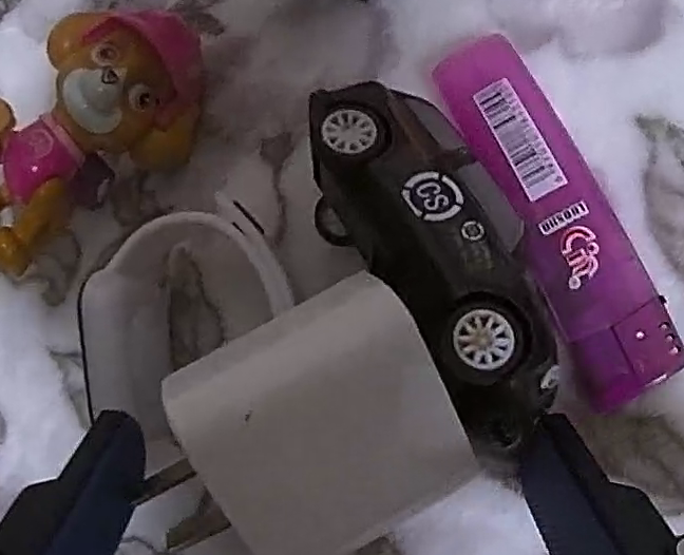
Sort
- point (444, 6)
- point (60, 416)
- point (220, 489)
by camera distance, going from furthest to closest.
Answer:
point (60, 416) → point (444, 6) → point (220, 489)

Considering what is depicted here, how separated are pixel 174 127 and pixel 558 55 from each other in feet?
0.310

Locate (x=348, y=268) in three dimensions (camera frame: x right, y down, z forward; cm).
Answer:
(0.2, -0.2, 14.3)

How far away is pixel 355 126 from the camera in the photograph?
0.371 ft

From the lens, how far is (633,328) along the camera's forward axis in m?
0.110

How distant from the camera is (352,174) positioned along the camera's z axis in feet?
0.369

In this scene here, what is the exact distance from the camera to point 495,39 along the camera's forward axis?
0.131 meters

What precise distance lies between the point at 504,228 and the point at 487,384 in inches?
1.10

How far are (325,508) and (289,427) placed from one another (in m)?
0.015

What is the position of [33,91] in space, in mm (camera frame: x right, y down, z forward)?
(-106, -63, 198)

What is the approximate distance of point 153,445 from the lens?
128 mm

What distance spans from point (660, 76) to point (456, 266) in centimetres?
6.8

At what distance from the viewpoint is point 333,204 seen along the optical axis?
0.120m

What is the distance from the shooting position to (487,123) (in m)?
0.126

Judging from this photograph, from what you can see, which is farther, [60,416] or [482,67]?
[60,416]

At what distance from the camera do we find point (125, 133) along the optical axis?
0.491 feet

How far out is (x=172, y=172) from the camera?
16.7 cm

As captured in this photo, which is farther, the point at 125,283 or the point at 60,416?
the point at 60,416

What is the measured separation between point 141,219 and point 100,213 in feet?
0.053

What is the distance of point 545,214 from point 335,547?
71 millimetres

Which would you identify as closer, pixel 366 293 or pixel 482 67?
pixel 366 293

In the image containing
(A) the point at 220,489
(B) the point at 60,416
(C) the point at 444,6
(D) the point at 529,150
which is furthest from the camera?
(B) the point at 60,416

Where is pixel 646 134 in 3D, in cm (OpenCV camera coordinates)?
(6.4, -2.9, 12.3)
